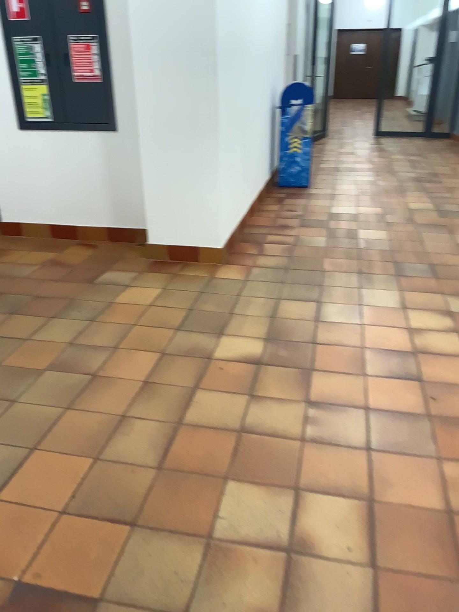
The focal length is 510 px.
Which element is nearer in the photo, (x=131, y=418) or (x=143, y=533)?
(x=143, y=533)

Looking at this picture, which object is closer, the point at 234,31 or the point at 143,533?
the point at 143,533

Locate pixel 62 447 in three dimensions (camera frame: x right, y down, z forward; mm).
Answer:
(-636, 565, 1949)

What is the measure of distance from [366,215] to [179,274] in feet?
7.10

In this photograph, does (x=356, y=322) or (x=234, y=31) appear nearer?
(x=356, y=322)

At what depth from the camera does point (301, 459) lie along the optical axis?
189cm

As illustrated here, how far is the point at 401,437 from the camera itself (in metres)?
1.99

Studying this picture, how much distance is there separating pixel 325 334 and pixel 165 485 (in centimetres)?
129

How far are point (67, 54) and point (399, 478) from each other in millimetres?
3449

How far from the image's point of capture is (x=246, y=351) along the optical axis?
8.50 feet

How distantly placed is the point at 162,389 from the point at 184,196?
167 cm

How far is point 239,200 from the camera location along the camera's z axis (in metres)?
4.09

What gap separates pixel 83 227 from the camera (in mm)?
4176

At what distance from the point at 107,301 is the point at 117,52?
5.83 ft

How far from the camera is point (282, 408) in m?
2.16

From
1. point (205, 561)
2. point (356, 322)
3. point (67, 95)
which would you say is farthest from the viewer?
point (67, 95)

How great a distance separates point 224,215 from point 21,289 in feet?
4.78

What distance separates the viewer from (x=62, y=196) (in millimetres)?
4102

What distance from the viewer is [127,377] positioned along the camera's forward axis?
238 cm

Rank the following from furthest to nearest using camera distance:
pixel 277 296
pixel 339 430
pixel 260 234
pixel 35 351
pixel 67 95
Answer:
pixel 260 234, pixel 67 95, pixel 277 296, pixel 35 351, pixel 339 430

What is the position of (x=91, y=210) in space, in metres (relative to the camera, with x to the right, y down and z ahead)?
(-1.11, -0.72, 4.10)

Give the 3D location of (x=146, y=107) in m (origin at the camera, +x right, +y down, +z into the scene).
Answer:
(-0.55, -1.27, 3.37)

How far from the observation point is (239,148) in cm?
378
